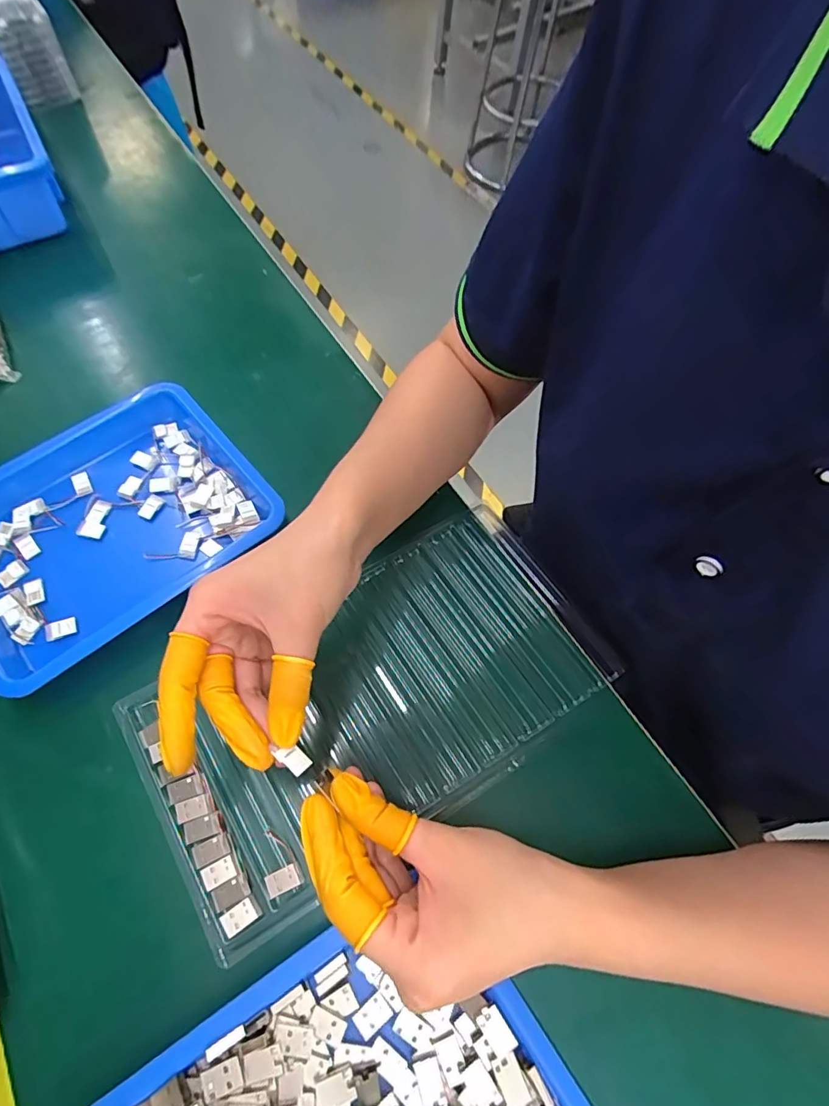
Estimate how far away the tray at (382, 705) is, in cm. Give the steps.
Endpoints: (182, 872), (599, 643)
True size ≈ 30.4 cm
Size in the image = sqrt((599 - 182)^2 + (872 - 643)^2) = 476 px
Focal length ≈ 490 px
Depth = focal length * true size / size in the image = 490 * 30.4 / 476 = 31.3 cm
